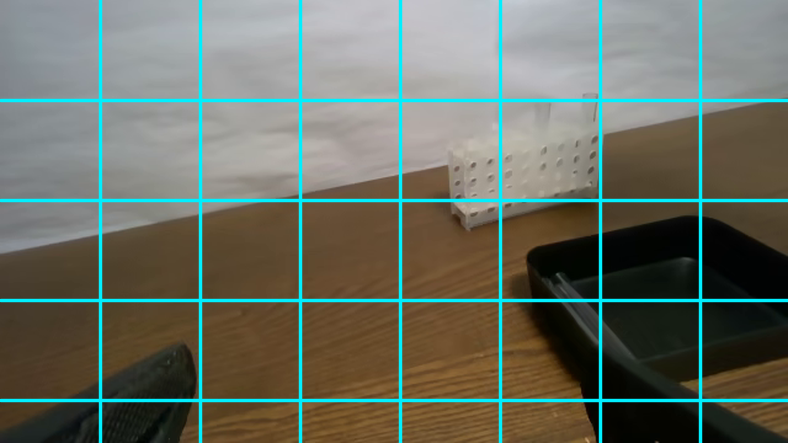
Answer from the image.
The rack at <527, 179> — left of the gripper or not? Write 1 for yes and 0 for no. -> 0
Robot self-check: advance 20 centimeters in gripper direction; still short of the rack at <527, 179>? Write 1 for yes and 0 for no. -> 1
